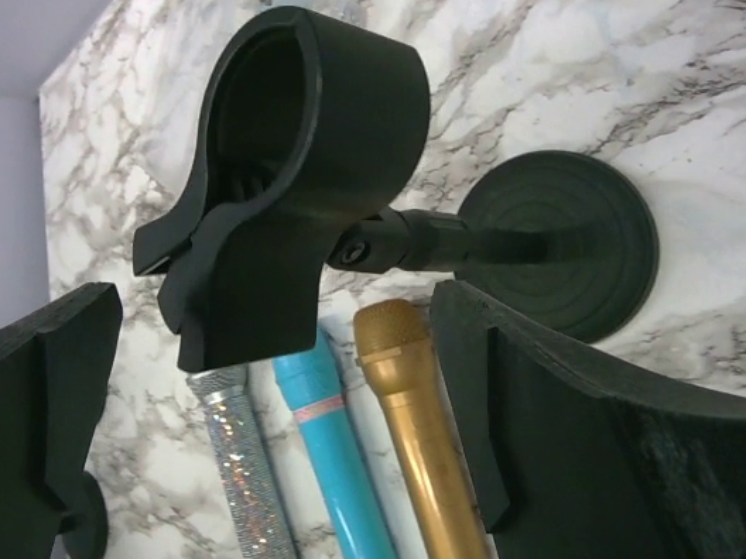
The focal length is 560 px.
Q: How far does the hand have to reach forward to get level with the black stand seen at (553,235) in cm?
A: About 10.4 centimetres.
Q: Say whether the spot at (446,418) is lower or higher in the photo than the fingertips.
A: Lower.
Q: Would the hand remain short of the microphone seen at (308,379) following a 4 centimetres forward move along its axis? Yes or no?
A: Yes.
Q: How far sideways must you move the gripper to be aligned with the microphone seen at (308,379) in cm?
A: 1.4 centimetres right.
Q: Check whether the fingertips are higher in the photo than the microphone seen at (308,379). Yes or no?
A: Yes.
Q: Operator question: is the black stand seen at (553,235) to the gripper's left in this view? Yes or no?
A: No.
